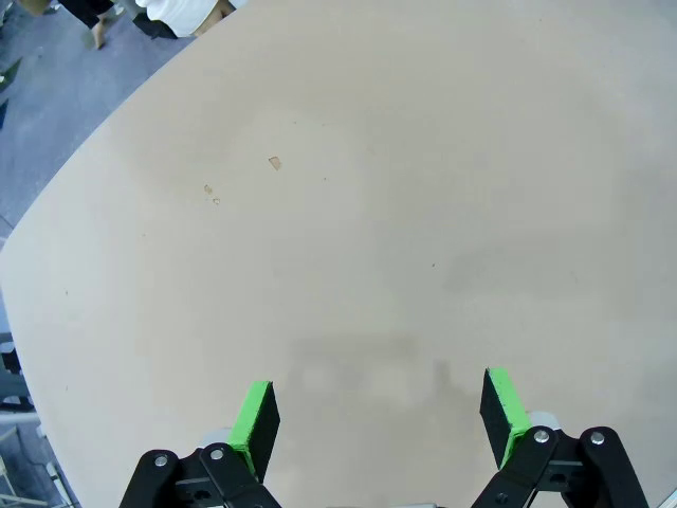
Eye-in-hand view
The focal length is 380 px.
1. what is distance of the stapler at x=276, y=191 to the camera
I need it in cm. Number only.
stapler not found
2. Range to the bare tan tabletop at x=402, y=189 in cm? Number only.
24.9
